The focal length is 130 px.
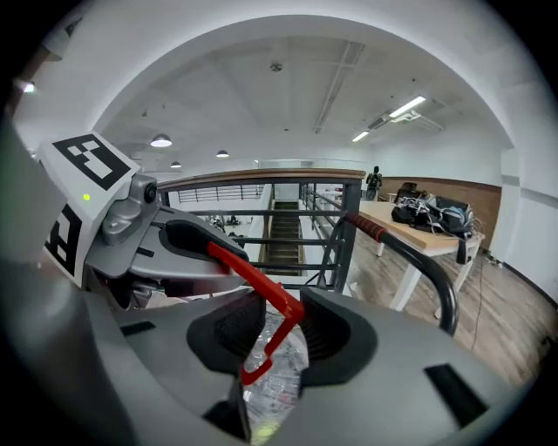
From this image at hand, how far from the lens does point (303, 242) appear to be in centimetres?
76.6

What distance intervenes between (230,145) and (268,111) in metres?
2.787

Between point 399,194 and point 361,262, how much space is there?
1.421 metres

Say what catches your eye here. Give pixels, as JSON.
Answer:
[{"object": "handle", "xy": [261, 287]}]

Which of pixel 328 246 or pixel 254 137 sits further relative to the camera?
pixel 254 137

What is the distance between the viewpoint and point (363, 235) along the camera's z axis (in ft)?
7.786

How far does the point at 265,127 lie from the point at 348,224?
6.157 meters

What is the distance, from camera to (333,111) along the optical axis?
336.4 centimetres

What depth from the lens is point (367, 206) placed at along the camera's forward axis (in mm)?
1081

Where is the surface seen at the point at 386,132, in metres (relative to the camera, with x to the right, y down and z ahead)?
(4.152, -3.612, 3.747)

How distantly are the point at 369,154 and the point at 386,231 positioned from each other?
7162 millimetres

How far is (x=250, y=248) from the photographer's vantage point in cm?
358.1

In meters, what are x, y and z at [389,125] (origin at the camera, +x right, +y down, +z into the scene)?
(3.809, -3.481, 3.215)

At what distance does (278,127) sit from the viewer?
5005mm

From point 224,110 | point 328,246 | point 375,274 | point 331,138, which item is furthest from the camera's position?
point 331,138

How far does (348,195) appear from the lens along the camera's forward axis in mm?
668

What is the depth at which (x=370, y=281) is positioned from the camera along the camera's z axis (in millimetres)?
1174

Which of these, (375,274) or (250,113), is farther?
(250,113)
